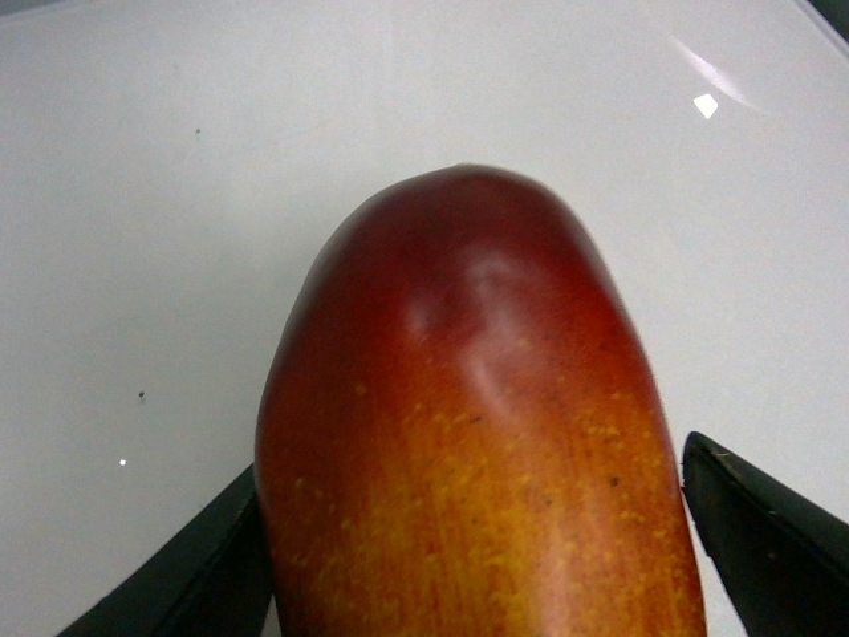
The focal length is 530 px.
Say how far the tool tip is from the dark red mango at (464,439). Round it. About 4 cm straight-line.
